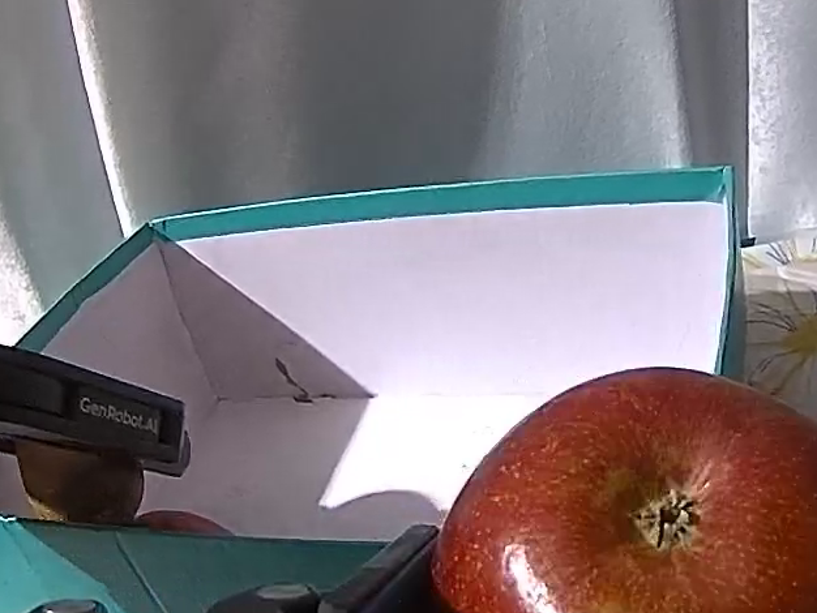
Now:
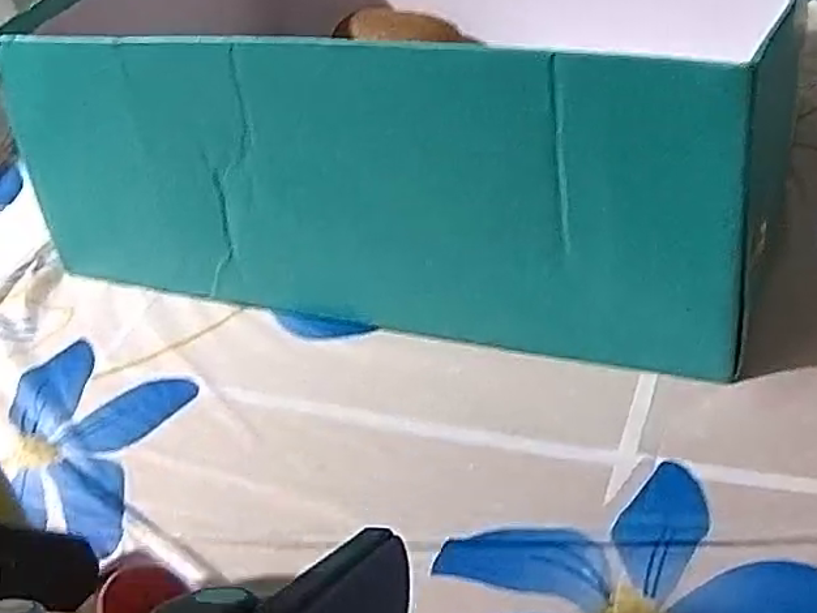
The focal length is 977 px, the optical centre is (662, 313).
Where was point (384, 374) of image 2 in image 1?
out of view
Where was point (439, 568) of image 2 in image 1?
out of view
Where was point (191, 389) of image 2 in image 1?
out of view
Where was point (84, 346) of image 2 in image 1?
out of view
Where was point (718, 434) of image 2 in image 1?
out of view
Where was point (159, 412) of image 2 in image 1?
out of view
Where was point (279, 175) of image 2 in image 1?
out of view
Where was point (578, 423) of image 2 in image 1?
out of view
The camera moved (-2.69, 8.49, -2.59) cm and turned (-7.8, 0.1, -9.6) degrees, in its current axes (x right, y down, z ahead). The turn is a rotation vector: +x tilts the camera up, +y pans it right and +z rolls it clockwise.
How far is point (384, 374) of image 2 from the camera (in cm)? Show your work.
In image 1: out of view, so can't triangulate
Estimated depth ≈ 31.3 cm
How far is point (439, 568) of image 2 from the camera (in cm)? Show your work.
In image 1: out of view, so can't triangulate
Estimated depth ≈ 25.6 cm
